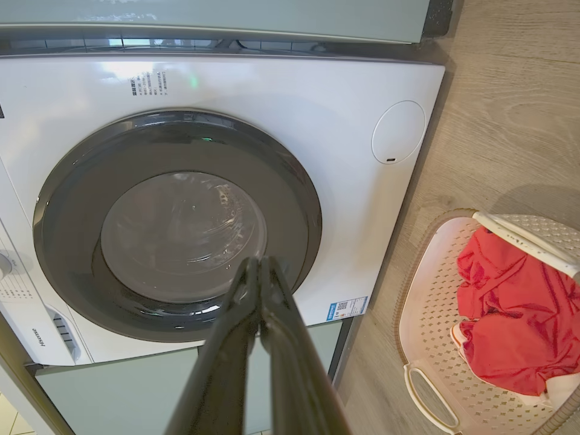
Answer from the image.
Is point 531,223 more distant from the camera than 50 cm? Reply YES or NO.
NO.
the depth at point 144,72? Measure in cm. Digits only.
39.0
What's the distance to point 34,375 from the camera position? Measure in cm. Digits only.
59.7
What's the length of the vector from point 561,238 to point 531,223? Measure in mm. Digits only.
35
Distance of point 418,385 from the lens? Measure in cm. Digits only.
49.7
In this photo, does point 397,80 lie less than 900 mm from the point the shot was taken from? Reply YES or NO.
YES.
